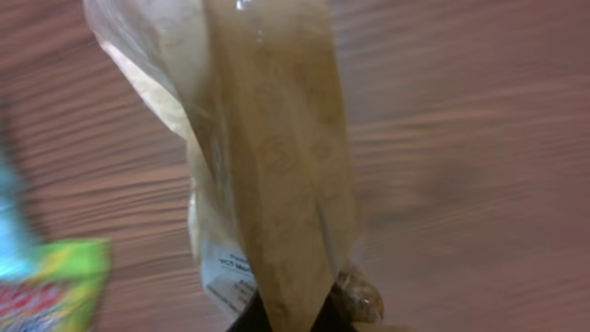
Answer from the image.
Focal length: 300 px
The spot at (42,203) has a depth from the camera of 0.226 metres.
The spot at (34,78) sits 0.208 metres from the camera.
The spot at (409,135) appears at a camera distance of 0.218 metres.
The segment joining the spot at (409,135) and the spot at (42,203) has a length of 0.282 metres.
